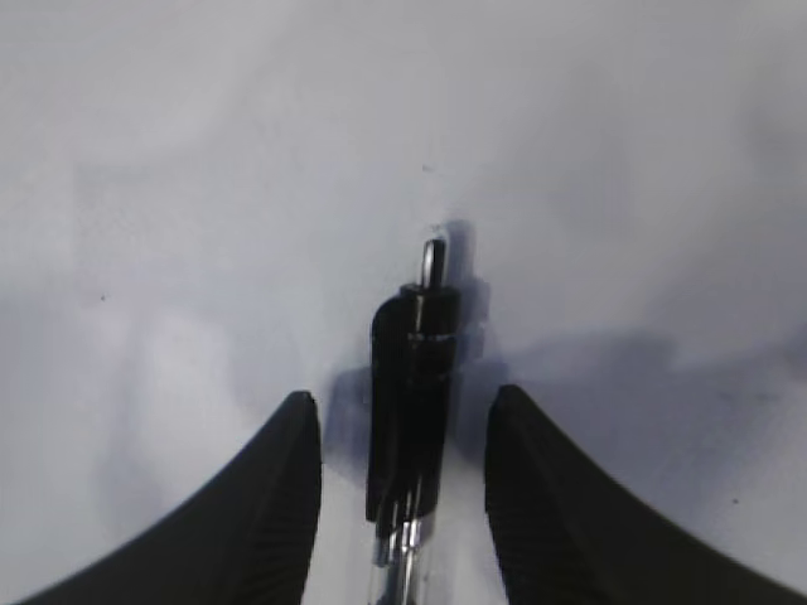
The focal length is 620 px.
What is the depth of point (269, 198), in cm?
12.2
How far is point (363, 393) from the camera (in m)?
0.12
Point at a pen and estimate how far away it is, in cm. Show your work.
Pixel: (412, 333)
Edge pixels: (372, 418), (446, 425)
Size in pixels = sqrt((446 - 372)^2 + (425 - 418)^2) = 74 px
True size ≈ 1.4 cm
Depth = focal length * true size / size in pixels = 620 * 1.4 / 74 = 11.7 cm
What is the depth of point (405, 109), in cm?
11.5
